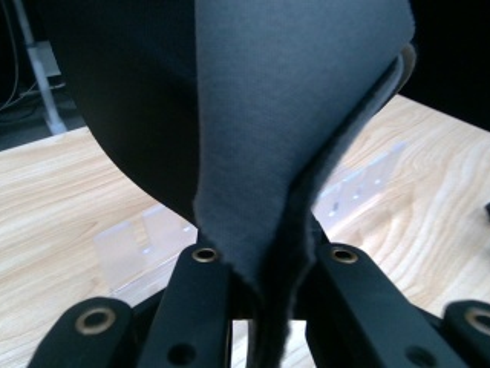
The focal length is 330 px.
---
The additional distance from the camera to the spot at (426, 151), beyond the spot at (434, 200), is eight centimetres.
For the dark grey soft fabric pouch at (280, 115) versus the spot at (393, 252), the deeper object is the spot at (393, 252).
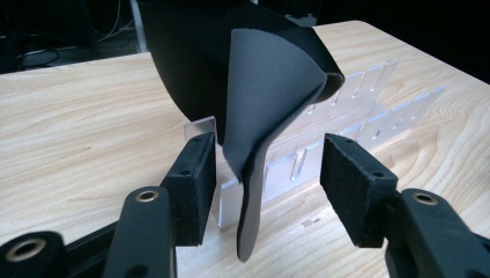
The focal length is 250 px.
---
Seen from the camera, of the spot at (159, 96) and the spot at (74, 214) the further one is the spot at (159, 96).
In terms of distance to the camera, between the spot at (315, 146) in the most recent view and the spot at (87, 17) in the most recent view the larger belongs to the spot at (87, 17) in the most recent view.
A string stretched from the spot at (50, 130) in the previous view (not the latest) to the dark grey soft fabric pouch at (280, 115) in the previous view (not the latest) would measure one hundred seventy-two centimetres.
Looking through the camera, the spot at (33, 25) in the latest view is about one hundred thirty-eight centimetres away.
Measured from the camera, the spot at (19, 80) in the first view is one hundred fifty-three centimetres away.
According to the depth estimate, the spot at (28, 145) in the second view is twenty-five centimetres from the camera.
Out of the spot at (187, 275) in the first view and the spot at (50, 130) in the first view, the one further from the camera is the spot at (50, 130) in the first view.
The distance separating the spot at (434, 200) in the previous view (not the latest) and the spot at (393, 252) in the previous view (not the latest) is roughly eleven centimetres.
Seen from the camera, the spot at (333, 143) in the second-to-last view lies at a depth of seven centimetres.
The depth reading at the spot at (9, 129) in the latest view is twenty-six centimetres.
